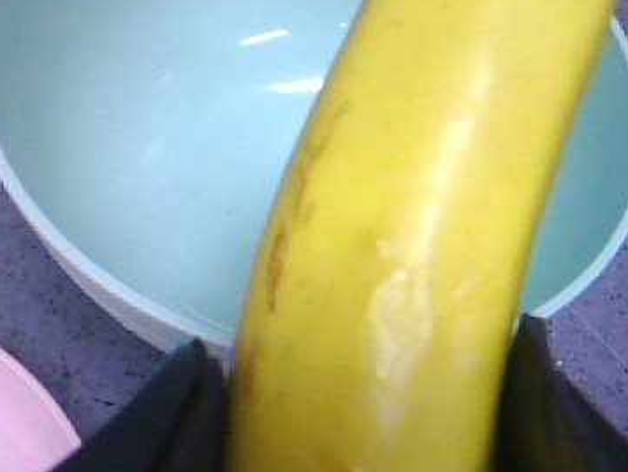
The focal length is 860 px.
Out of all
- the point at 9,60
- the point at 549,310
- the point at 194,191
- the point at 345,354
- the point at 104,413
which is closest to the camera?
the point at 345,354

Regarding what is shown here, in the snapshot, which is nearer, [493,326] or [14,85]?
[493,326]

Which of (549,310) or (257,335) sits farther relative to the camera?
(549,310)

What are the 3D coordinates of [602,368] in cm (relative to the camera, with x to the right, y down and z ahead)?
(10.7, 4.9, 31.5)

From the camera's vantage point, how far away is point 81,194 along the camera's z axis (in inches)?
11.01

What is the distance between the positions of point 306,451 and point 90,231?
7.23 inches

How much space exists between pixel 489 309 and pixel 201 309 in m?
0.19

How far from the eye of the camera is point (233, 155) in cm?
32.9

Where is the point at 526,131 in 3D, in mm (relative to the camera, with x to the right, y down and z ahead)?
(28, -14, 113)

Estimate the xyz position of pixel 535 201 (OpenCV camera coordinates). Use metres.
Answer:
(0.030, -0.005, 0.115)

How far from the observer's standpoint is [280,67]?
1.130ft

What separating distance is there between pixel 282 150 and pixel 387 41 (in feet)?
0.72

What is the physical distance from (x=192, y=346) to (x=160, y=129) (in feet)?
0.69

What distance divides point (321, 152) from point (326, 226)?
0.01 m

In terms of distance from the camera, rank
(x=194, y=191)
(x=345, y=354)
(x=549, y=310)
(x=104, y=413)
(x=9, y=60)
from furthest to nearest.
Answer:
(x=194, y=191), (x=104, y=413), (x=9, y=60), (x=549, y=310), (x=345, y=354)

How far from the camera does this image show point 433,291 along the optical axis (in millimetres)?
105

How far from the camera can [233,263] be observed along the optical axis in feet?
1.00

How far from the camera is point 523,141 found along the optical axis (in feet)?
0.37

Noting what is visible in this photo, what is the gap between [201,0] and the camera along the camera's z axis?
32.3 centimetres

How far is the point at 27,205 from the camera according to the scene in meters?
0.21

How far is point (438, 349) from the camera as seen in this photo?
10.5 centimetres

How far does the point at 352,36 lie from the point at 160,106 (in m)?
0.21

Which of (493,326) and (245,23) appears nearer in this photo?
(493,326)
